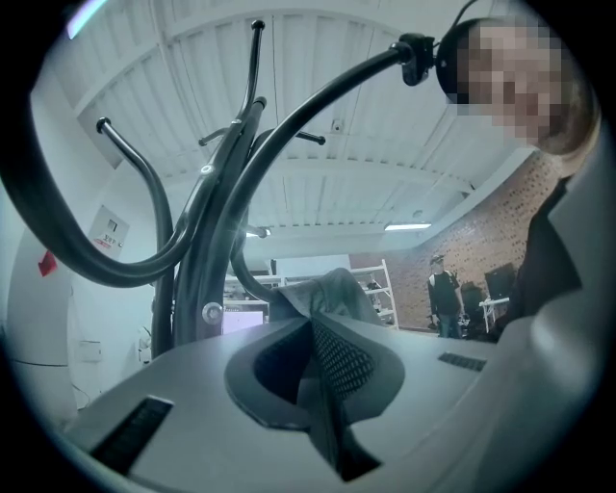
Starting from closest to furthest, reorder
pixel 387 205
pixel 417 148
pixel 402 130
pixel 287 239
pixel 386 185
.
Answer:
1. pixel 402 130
2. pixel 417 148
3. pixel 386 185
4. pixel 387 205
5. pixel 287 239

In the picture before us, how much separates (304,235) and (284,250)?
0.616 m

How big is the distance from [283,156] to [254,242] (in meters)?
2.165

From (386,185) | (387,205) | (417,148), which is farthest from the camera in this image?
(387,205)

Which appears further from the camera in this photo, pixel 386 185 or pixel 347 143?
pixel 386 185

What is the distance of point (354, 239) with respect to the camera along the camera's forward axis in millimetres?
3400

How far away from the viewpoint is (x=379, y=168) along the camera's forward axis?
169.4 centimetres

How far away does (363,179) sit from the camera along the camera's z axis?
6.495 ft

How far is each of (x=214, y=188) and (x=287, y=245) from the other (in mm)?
3219

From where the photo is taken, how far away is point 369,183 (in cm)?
205.7

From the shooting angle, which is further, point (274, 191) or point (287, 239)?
point (287, 239)

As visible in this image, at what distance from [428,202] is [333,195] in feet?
6.908

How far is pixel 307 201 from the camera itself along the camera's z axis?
7.699 feet

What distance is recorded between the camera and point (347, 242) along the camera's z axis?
3387 millimetres

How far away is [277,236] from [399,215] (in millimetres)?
2736

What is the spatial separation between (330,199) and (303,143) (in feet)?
3.517

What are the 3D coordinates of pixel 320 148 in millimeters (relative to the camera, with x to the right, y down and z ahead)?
(111, -1088, 1502)

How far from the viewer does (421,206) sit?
261.2cm

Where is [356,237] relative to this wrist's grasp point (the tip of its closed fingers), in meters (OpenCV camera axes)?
(1.106, -0.189, 3.294)

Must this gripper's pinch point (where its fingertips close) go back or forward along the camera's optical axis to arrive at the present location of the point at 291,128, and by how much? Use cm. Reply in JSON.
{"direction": "back", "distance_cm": 2.5}

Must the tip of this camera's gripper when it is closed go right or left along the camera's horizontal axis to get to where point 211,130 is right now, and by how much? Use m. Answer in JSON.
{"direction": "left", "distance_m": 1.023}

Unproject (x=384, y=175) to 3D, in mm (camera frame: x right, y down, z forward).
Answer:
(978, -889, 1697)

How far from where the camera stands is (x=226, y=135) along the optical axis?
0.123m

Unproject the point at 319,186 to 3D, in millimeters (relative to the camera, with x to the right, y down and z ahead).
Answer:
(129, -838, 2059)

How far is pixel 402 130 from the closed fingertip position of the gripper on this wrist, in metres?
2.070

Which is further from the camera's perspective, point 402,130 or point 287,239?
point 287,239

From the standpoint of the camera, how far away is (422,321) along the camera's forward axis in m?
3.257
